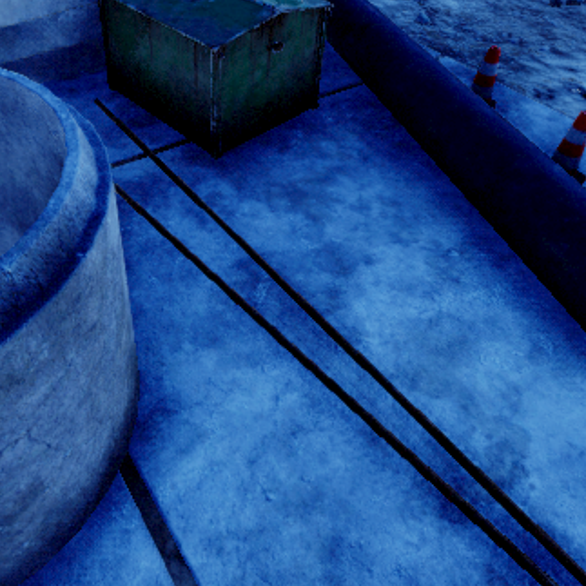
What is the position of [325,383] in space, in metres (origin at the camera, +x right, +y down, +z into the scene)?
(0.13, 0.38, 2.76)

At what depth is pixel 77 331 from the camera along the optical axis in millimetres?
1659

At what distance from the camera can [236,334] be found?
2906 mm

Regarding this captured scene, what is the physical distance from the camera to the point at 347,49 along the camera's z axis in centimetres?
457

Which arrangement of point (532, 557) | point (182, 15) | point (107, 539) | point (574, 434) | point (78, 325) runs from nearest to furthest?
point (78, 325)
point (107, 539)
point (532, 557)
point (574, 434)
point (182, 15)

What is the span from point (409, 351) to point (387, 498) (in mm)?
730

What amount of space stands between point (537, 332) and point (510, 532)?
41.0 inches

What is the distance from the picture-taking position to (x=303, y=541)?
2.34 m

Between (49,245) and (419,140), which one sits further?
(419,140)

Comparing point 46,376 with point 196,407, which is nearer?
point 46,376

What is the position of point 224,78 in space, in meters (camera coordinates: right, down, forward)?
(-0.43, -1.35, 3.46)

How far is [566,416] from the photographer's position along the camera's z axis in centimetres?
282

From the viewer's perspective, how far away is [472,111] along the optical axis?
3.62m

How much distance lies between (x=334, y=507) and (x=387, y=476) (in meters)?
0.26

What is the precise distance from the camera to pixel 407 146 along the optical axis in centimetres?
414

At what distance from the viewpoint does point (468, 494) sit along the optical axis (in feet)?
8.32

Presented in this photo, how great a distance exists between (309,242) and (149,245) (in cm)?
92

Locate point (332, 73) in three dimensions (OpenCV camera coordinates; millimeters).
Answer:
(334, -1892, 4789)

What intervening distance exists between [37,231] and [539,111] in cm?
427

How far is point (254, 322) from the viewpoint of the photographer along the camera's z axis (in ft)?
9.74

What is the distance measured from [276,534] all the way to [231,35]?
2618 mm

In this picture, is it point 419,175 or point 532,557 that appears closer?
point 532,557

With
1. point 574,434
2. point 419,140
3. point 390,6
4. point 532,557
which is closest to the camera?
point 532,557
